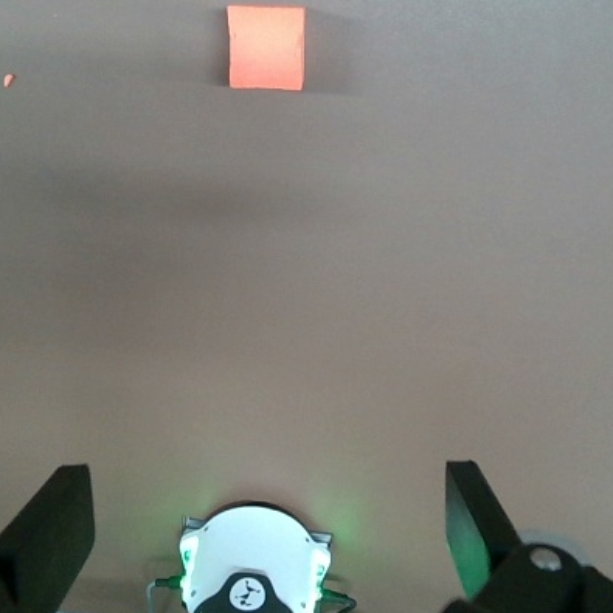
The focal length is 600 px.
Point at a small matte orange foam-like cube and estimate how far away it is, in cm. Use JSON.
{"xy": [266, 33], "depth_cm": 47.3}
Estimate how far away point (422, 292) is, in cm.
61.5
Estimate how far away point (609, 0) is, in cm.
50.1
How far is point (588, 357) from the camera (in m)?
0.64
